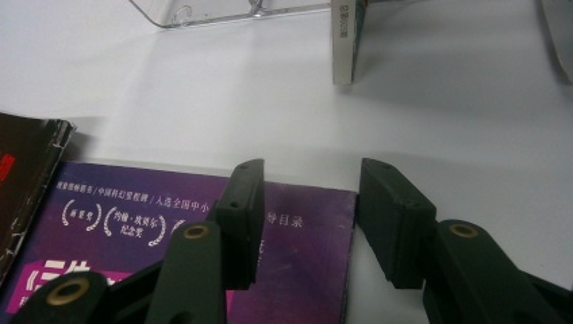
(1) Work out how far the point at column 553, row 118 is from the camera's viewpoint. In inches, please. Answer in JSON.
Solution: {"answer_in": 4}
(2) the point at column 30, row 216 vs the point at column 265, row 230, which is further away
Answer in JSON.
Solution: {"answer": "point at column 30, row 216"}
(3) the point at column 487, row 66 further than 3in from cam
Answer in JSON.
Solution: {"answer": true}
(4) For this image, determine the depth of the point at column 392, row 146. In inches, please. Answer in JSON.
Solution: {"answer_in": 4}
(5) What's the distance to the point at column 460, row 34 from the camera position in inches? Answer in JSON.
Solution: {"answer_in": 5}
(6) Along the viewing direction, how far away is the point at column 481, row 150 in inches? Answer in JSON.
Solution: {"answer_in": 4}
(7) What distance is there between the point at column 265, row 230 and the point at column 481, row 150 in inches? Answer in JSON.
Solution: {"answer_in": 3}
